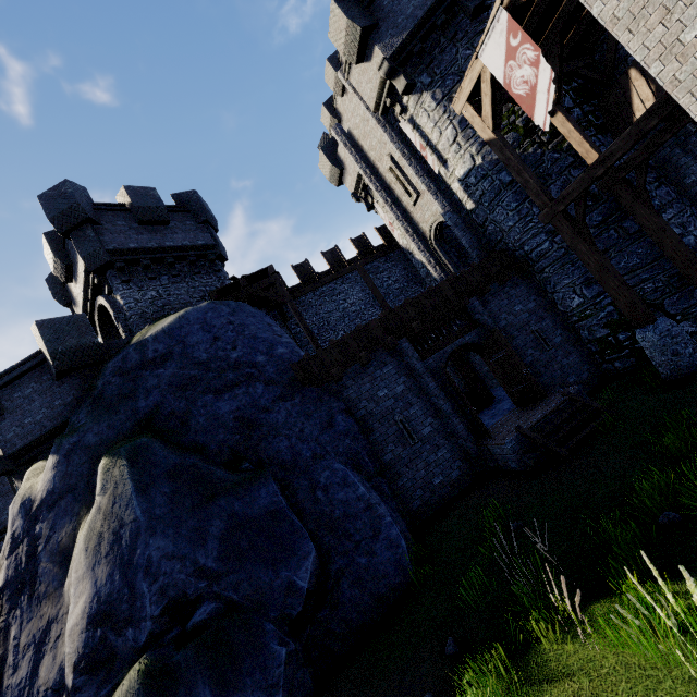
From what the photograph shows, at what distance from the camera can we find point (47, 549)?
25.4 ft

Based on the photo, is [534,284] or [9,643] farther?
[534,284]

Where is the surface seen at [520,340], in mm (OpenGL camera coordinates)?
(5956, 284, -12102)

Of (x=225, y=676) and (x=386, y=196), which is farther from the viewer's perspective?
(x=386, y=196)

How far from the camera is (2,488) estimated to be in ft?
60.3

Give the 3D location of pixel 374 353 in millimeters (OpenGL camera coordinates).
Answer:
(818, -157, -11141)

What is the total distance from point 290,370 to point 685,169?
45.1 ft

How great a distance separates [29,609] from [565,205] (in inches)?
611

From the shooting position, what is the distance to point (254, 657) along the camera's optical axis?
555 centimetres

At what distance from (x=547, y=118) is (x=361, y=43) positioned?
30.7 feet

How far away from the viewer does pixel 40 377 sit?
1141cm

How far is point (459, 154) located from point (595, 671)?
569 inches

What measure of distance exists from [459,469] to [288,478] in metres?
5.26

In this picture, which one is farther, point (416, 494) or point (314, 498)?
point (416, 494)

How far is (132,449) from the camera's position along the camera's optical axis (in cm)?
786

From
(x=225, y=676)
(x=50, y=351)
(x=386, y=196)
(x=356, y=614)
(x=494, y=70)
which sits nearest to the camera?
(x=225, y=676)

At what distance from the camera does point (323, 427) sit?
952 cm

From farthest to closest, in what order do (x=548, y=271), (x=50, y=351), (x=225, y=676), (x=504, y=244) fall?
(x=504, y=244)
(x=548, y=271)
(x=50, y=351)
(x=225, y=676)

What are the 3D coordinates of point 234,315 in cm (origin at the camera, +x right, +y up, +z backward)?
(-387, 113, -1184)

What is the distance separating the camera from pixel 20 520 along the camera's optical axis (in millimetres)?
8562

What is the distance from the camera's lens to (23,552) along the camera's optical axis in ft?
26.4

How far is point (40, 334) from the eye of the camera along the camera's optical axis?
1090 cm

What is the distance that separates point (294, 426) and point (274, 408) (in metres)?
0.75
